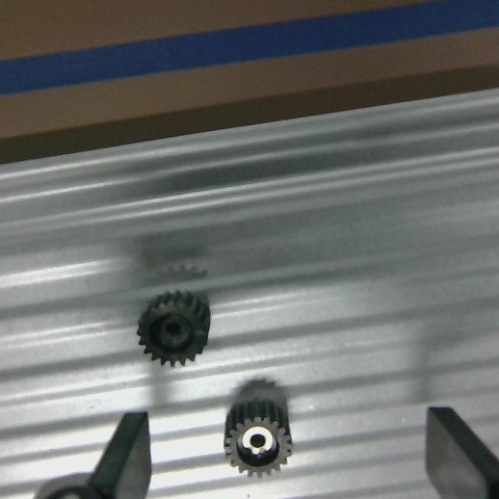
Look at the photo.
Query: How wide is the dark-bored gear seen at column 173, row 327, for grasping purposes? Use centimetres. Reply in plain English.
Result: The dark-bored gear seen at column 173, row 327 is approximately 2.1 cm in width.
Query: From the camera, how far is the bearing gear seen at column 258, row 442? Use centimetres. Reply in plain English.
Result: The bearing gear seen at column 258, row 442 appears at a camera distance of 15.1 cm.
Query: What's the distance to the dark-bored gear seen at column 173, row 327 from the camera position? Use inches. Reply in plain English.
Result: The camera is separated from the dark-bored gear seen at column 173, row 327 by 5.7 in.
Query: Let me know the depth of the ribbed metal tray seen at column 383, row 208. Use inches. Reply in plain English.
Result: In camera coordinates, the ribbed metal tray seen at column 383, row 208 has a depth of 5.9 in.
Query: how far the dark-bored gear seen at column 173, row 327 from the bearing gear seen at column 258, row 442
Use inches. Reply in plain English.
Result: The segment joining the dark-bored gear seen at column 173, row 327 and the bearing gear seen at column 258, row 442 has a length of 1.8 in.
